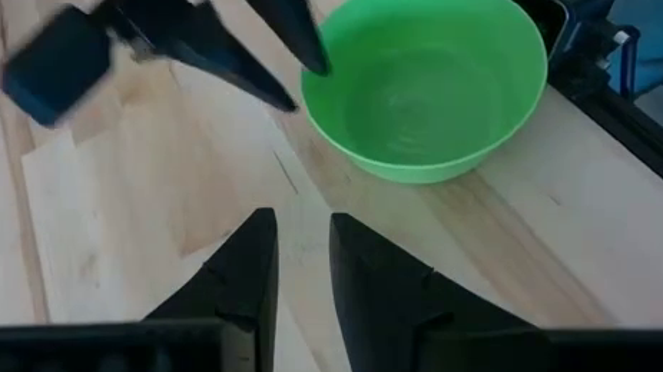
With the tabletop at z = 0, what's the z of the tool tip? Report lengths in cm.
about 13.8cm
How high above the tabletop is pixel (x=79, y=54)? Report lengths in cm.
about 13.8cm
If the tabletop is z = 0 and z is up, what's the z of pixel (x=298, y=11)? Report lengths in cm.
about 9.0cm
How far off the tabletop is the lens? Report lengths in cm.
about 24.2cm
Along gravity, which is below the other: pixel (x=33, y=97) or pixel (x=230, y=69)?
pixel (x=230, y=69)
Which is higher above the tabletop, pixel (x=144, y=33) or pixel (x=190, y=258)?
pixel (x=144, y=33)
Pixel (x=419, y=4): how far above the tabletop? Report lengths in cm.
about 3.3cm
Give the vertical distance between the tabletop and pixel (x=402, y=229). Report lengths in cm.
about 0.0cm
